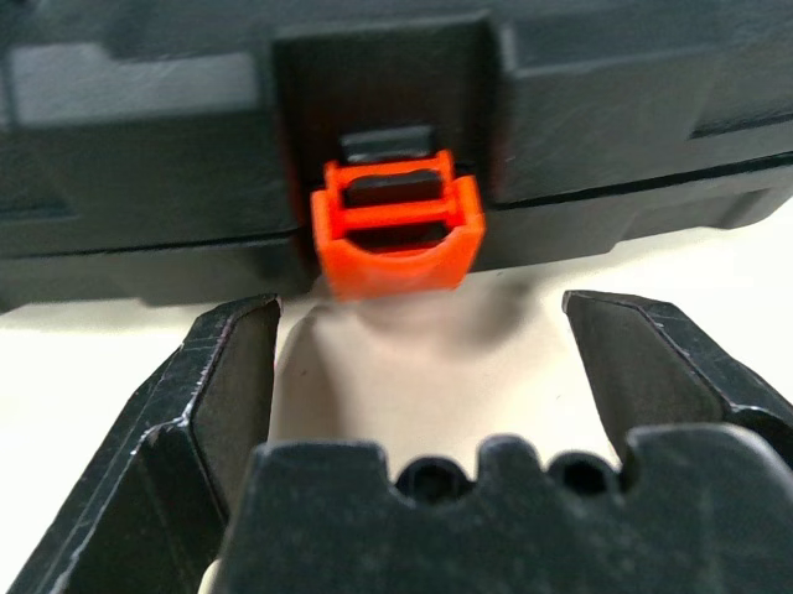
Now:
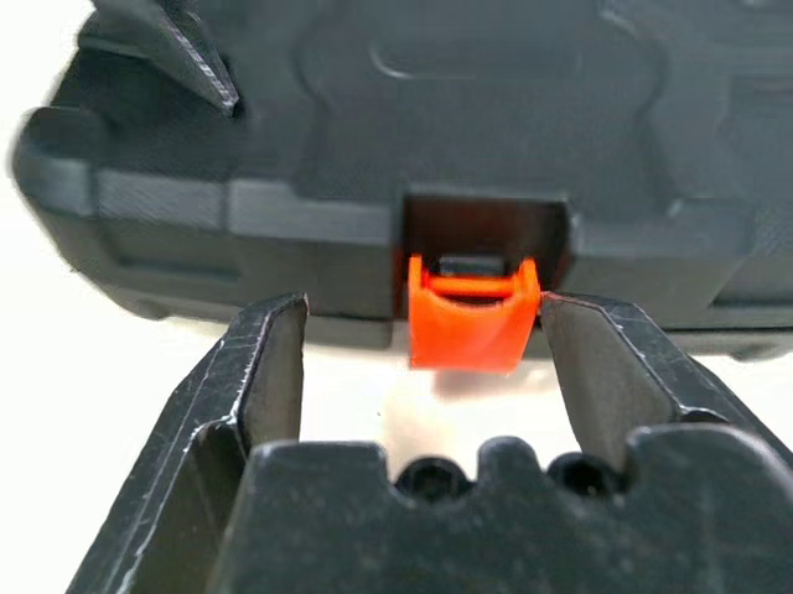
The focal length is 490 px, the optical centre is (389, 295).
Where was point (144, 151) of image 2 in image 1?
out of view
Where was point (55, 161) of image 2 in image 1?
out of view
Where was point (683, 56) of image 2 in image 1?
out of view
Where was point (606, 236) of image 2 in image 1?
[549, 47]
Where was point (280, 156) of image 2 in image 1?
[86, 18]
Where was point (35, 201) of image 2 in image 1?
out of view
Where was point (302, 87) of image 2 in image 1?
out of view
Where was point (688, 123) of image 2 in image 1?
out of view
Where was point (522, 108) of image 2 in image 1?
out of view
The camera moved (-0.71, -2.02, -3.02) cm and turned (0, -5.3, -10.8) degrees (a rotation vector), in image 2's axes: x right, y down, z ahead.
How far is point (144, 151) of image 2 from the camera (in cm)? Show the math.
In image 1: out of view, so can't triangulate
Depth by eye ≈ 11.4 cm
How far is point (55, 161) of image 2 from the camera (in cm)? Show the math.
In image 1: out of view, so can't triangulate
Depth by eye ≈ 11.1 cm
